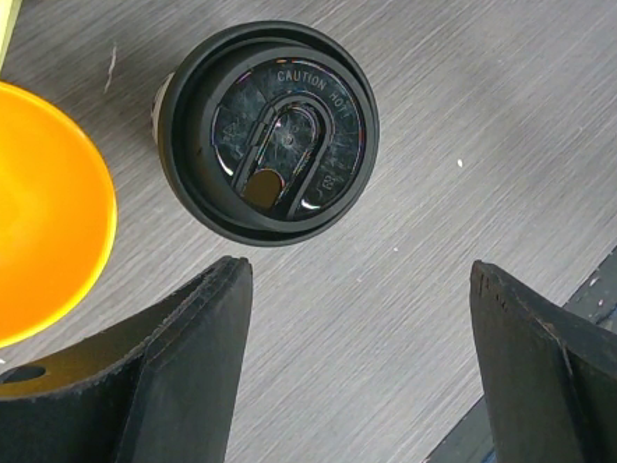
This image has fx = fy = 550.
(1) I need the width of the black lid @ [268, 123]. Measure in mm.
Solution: 87
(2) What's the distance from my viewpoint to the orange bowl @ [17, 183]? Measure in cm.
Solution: 24.6
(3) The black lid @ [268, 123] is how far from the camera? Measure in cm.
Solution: 20.0
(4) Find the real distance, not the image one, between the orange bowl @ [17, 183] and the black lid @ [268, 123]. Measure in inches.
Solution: 5.2
